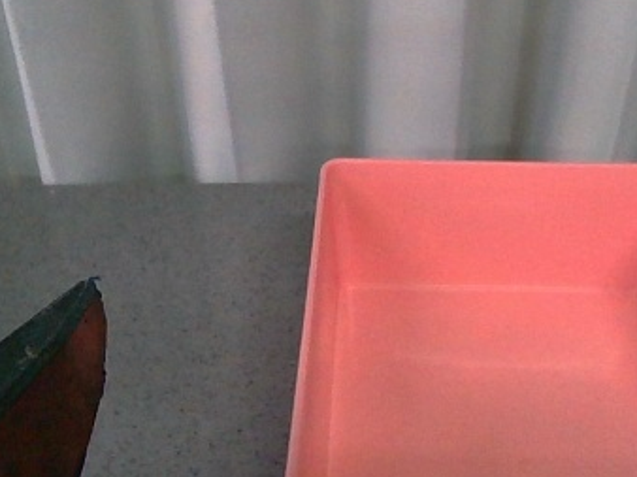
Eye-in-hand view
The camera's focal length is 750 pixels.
Laterally, the bin located at (504, 225) lies away from the gripper tips by 0.10 metres right.
The forward offset of the bin located at (504, 225) from the gripper's fingertips along the gripper's axis is 0.35 metres.
